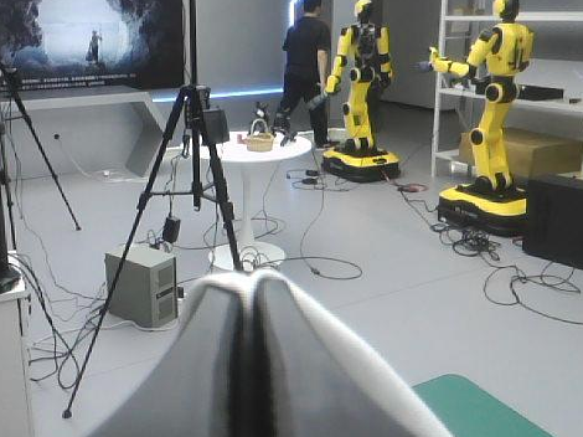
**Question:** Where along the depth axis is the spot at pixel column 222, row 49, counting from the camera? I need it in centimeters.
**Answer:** 591.8 centimeters

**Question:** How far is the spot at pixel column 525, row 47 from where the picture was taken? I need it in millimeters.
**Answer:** 4140 millimeters

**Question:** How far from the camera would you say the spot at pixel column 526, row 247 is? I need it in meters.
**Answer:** 3.820 meters

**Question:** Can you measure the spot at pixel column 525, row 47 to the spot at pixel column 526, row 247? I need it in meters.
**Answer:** 1.351 meters

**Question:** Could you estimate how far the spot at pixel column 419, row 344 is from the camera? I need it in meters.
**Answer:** 2.805 meters

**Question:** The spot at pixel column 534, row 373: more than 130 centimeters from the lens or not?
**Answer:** Yep

